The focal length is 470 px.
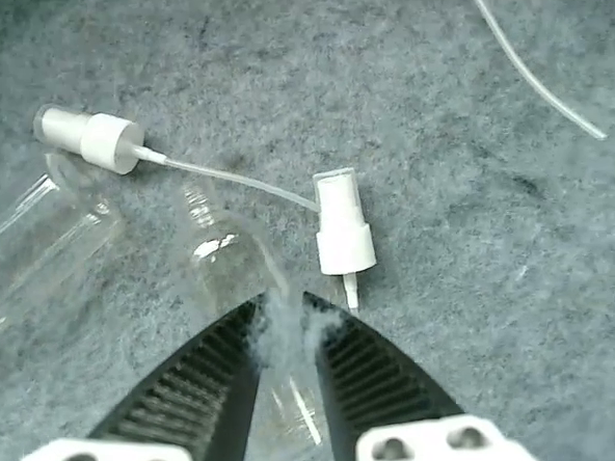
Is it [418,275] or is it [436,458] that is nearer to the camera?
[436,458]

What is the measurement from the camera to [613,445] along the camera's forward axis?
19.7cm

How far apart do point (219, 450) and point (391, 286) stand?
131 mm

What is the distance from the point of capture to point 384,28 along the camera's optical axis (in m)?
0.213

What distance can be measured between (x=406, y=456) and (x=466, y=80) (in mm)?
177

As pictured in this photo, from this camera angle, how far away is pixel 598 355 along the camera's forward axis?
0.655 ft

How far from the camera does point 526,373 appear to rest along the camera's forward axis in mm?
201

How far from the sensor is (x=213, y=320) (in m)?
0.210

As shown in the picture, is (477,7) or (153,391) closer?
(153,391)

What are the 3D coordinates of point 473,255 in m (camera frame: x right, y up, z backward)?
(0.072, -0.011, -0.205)

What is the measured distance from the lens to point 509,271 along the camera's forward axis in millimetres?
204

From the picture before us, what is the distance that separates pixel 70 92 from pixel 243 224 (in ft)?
0.341

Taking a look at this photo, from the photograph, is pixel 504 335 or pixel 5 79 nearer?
pixel 504 335

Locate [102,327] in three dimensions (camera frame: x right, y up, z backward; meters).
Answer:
(-0.094, -0.044, -0.213)

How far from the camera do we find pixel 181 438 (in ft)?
0.270

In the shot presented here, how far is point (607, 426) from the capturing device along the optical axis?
0.197 meters

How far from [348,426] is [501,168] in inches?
6.10

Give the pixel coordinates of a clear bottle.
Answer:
[220,253]
